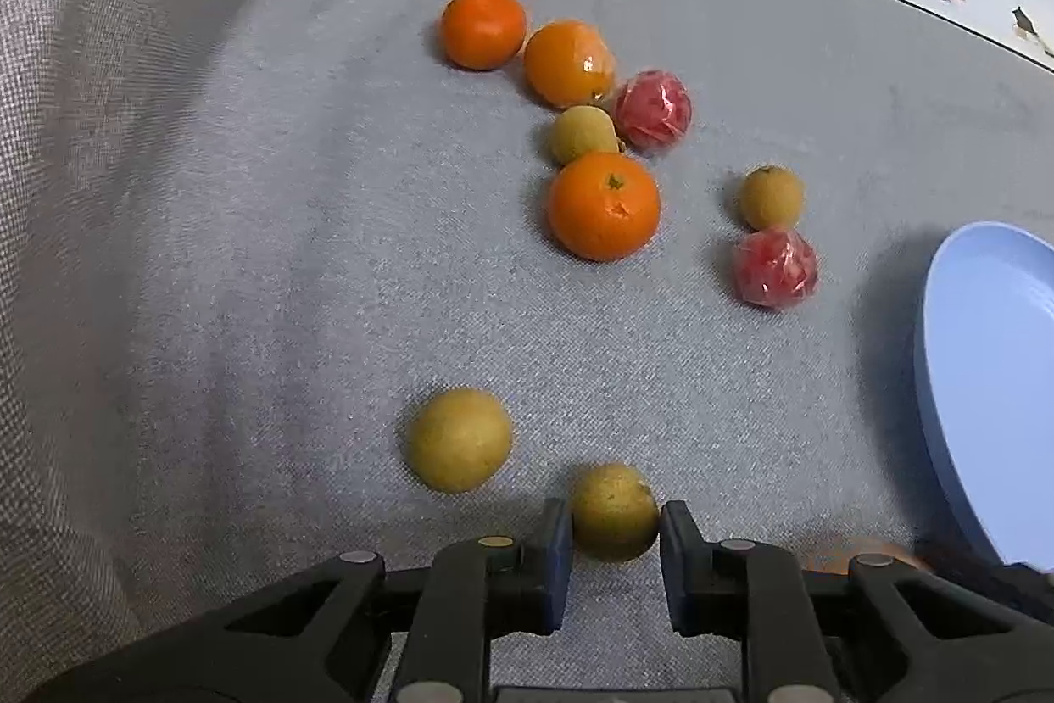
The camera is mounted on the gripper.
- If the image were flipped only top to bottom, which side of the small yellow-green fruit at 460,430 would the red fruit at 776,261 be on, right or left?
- Right.
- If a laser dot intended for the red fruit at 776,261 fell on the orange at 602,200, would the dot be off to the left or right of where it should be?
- Left.
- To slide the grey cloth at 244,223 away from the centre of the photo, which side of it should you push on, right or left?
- Right.
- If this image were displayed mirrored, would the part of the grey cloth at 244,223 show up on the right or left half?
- Right.
